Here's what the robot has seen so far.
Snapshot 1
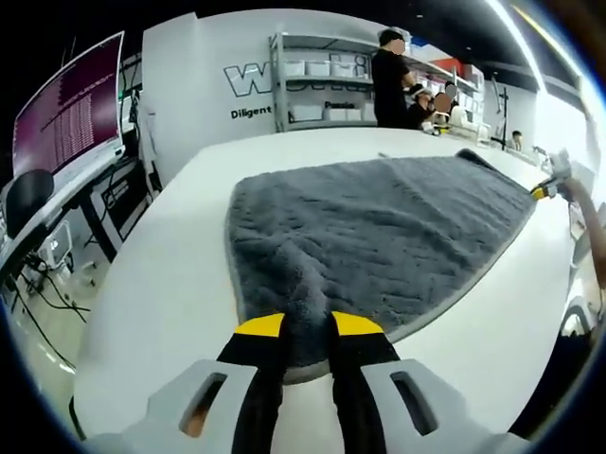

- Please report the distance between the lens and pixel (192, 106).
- 1.832 meters
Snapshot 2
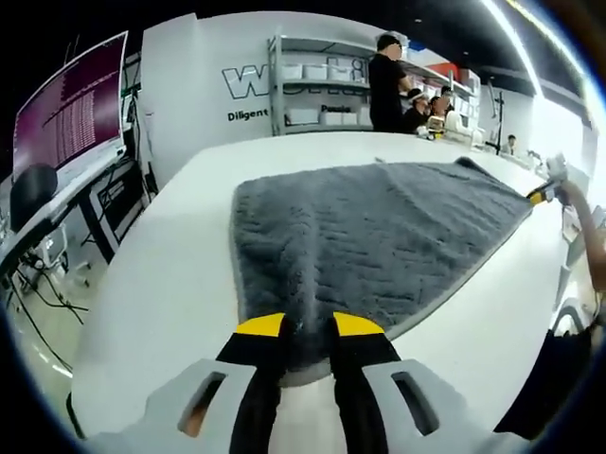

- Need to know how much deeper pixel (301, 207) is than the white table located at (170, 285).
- 0.089 meters
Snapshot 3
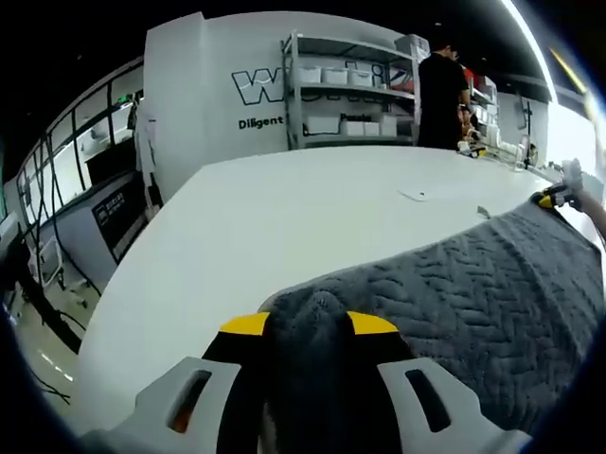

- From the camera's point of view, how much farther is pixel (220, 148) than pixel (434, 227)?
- 1.826 meters
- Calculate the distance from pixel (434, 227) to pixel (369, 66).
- 3.002 meters
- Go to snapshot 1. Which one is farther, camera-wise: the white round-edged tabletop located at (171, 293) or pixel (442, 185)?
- pixel (442, 185)
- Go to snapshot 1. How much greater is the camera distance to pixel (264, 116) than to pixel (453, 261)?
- 2.155 meters
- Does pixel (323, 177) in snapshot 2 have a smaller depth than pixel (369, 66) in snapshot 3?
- yes
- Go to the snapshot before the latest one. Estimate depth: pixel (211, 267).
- 0.182 meters
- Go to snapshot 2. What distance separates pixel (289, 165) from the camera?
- 0.458 meters
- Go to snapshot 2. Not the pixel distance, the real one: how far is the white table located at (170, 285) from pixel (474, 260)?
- 0.319 meters
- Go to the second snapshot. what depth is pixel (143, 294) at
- 0.145 meters
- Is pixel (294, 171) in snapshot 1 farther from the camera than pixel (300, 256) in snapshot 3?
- yes
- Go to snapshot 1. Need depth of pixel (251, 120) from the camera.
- 2.269 meters
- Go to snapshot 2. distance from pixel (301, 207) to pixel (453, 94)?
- 3.389 meters
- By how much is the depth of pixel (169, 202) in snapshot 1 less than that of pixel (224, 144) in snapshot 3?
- 1.723 meters
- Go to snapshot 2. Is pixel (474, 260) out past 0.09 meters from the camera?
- yes
